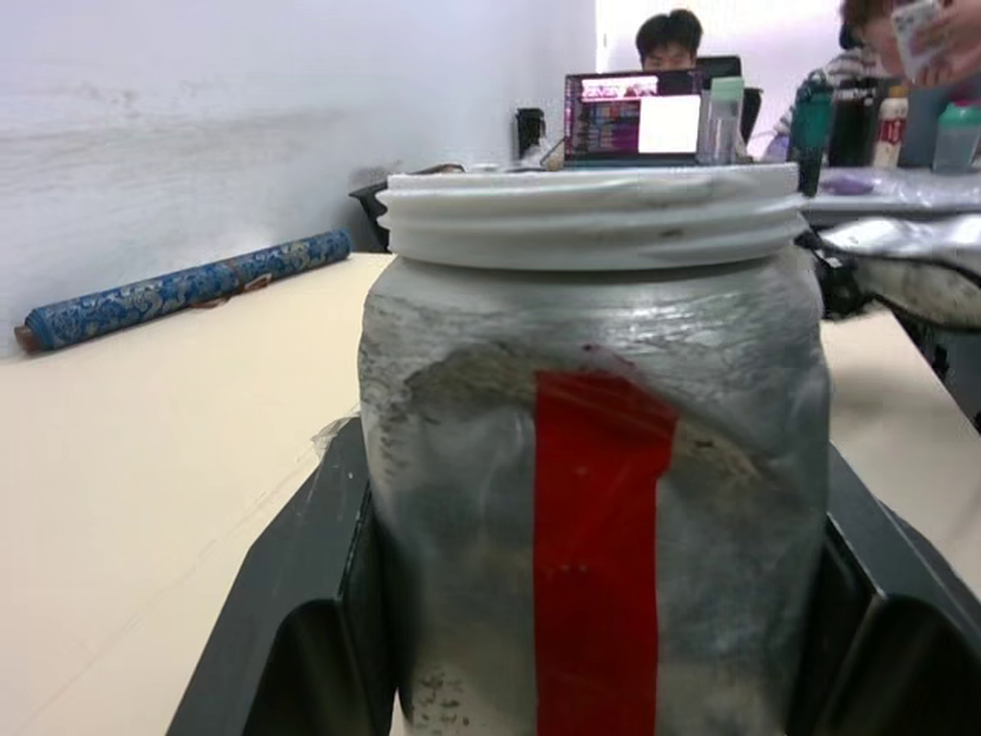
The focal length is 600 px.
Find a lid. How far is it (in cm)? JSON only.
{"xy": [610, 218], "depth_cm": 5.6}
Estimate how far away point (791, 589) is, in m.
0.061
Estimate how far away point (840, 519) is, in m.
0.064
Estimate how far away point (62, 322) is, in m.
0.641
